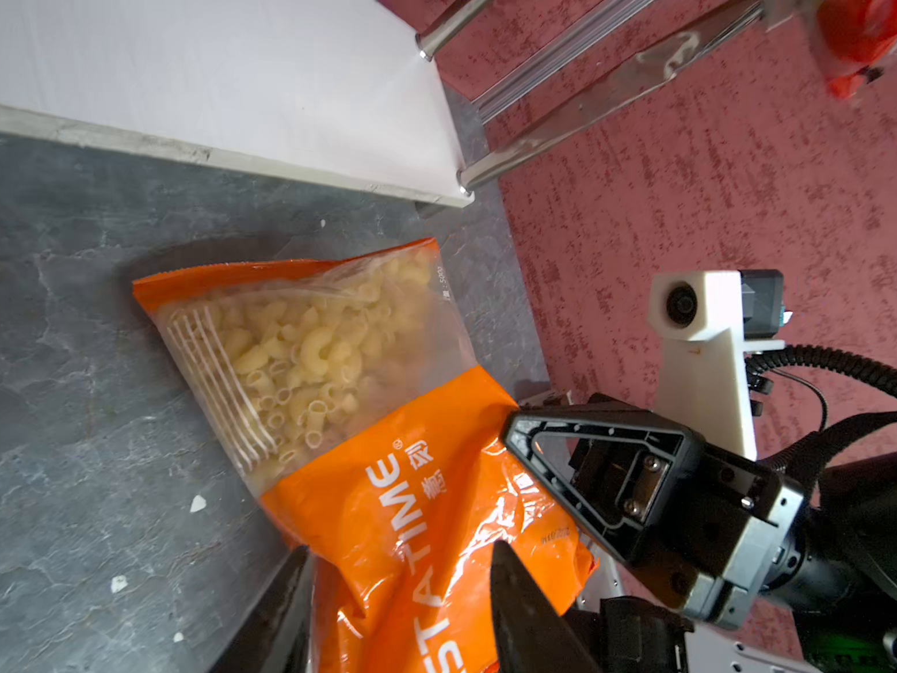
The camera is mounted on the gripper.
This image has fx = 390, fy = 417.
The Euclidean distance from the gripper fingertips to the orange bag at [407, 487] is 82 millimetres.
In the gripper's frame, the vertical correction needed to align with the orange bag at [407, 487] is 46 millimetres down.
